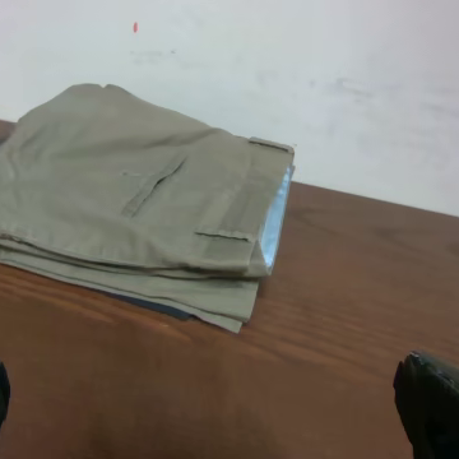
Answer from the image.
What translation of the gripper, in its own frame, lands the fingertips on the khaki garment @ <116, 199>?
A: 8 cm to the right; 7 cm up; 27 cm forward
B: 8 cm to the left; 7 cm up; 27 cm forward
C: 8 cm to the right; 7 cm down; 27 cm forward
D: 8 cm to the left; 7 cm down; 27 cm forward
D

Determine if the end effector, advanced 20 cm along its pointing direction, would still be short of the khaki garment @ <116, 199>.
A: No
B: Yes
B

